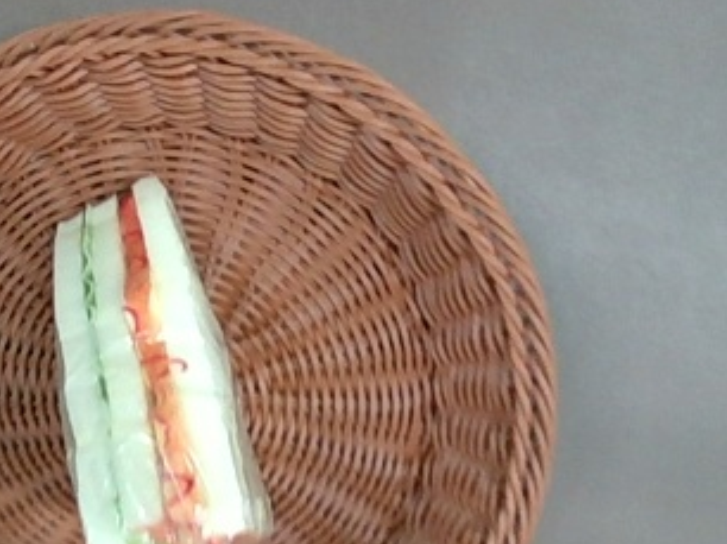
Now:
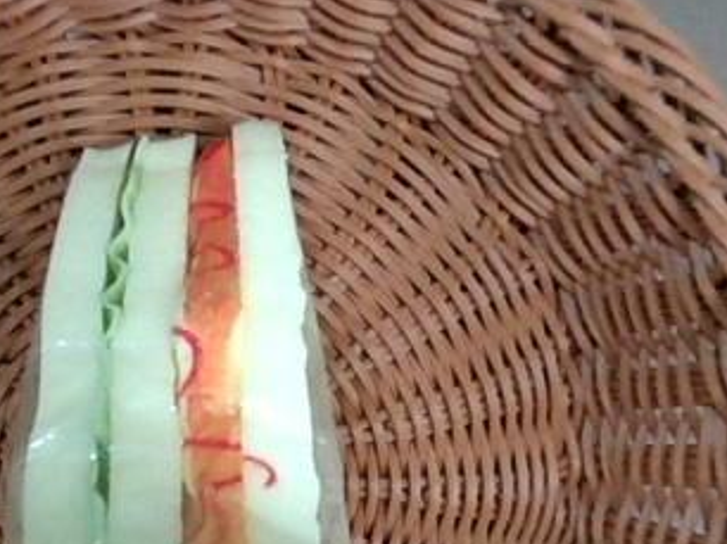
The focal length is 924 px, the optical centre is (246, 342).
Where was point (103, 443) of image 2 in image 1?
[99, 372]
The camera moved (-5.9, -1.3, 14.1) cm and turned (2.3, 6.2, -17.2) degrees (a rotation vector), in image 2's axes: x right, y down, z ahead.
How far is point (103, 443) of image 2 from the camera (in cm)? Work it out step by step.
In image 1: (99, 372)
Lens distortion: small
Corrected for the turn = (99, 372) rotated by (-2.3, -6.2, 17.2) degrees = (-12, 349)
Parallax in x = -12 - 103 = -115 px
Pixels from centre = -12 - 246 = -258 px
Depth = (focal length * move right - pixels from centre * move ahead) / parallax = (924 * (-5.9) - (-258) * 14.1) / (-115) = (-5451.6 - (-3637.8)) / (-115) = -1813.8 / (-115) = 15.8 cm
